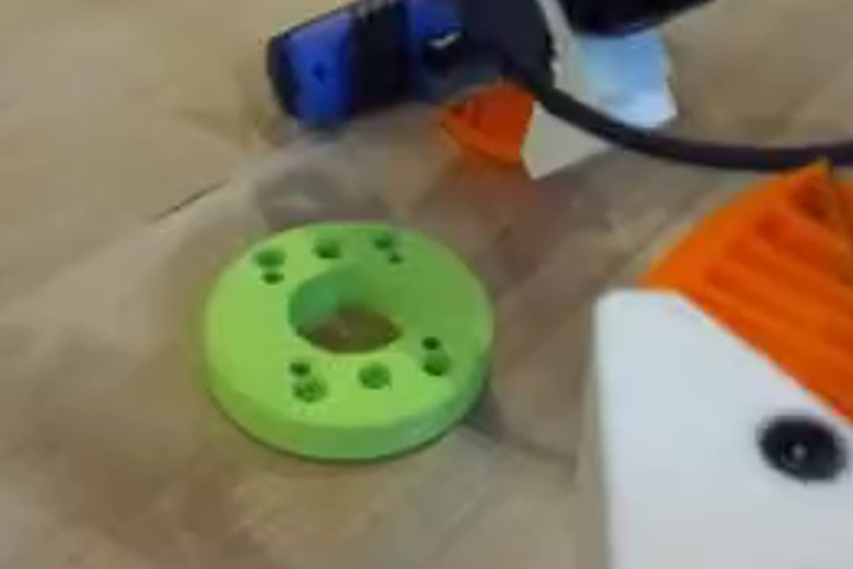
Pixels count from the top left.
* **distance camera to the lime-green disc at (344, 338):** 38.1 cm
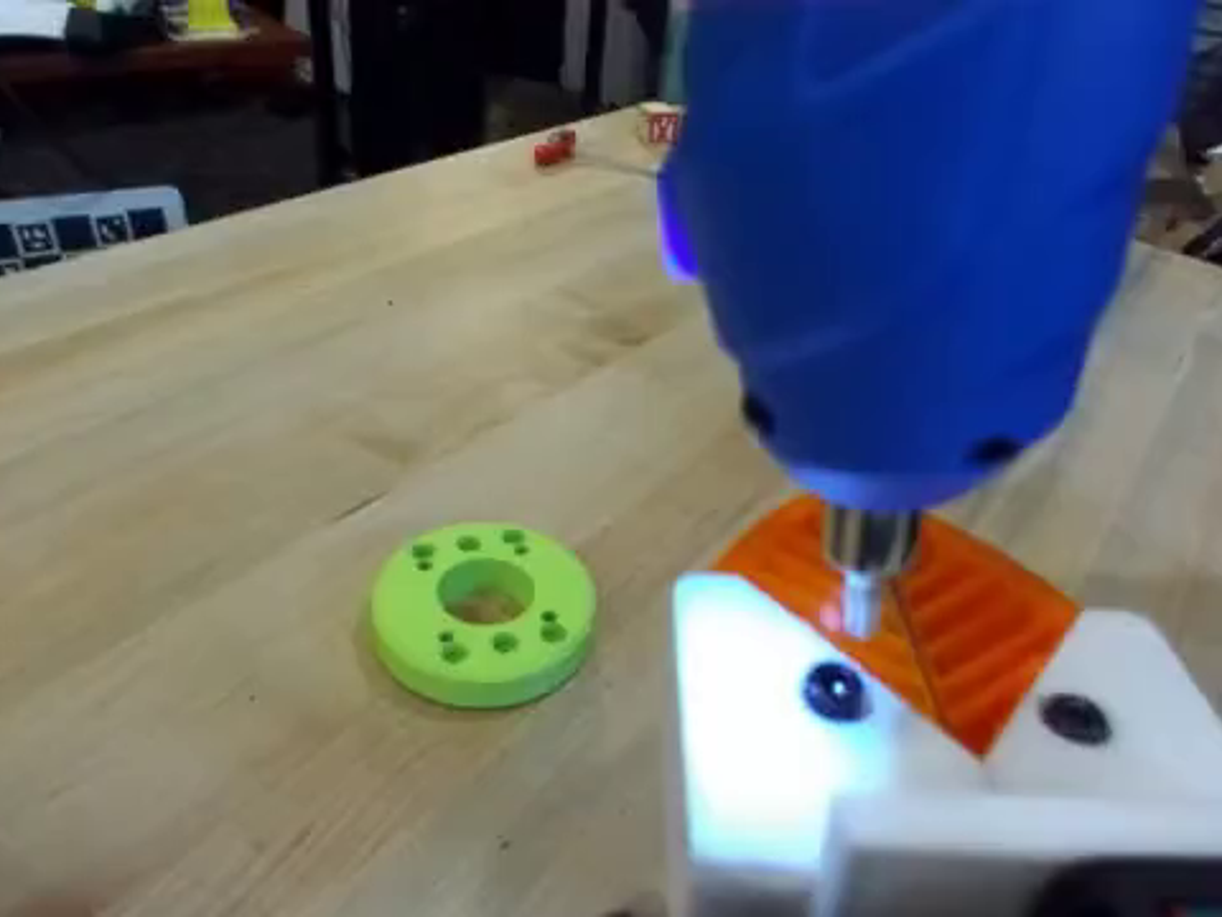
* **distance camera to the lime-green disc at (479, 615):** 38.0 cm
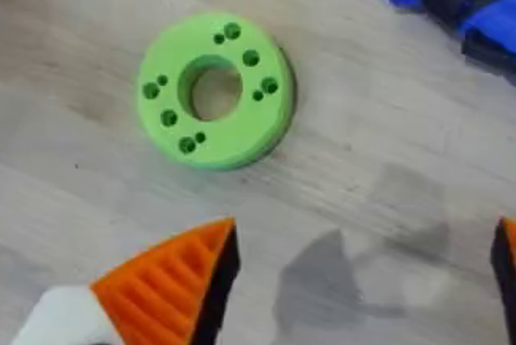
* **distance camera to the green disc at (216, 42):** 33.3 cm
